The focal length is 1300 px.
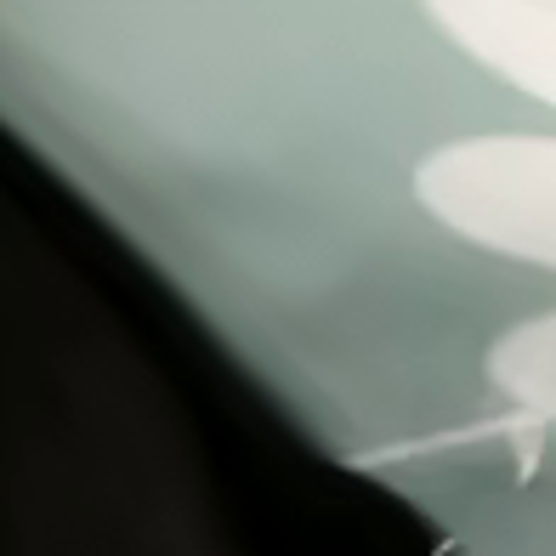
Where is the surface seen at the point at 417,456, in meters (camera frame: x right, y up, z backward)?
(0.019, -0.024, -0.173)

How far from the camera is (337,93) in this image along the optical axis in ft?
0.48

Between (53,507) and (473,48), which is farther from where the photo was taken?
(53,507)

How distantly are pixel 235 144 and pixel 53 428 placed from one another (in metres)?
0.06

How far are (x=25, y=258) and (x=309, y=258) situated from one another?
1.67 inches

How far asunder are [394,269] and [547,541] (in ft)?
0.14

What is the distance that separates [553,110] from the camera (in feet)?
0.45

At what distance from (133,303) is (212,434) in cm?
2.2

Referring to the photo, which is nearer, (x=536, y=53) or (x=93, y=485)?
(x=536, y=53)

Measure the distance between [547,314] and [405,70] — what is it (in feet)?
0.11

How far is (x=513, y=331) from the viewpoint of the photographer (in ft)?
0.51

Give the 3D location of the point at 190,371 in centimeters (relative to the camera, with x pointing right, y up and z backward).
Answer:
(-1.2, -1.3, -18.0)

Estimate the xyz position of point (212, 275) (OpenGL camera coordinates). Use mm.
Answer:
(-9, 0, -172)

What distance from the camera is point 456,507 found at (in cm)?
17.5

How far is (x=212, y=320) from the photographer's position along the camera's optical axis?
0.18 meters

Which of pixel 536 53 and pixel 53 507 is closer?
pixel 536 53

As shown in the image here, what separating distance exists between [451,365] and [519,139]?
3.4 centimetres

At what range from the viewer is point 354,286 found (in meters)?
0.16

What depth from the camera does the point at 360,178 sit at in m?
0.15

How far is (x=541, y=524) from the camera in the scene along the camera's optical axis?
0.17 metres

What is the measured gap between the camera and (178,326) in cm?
17.9
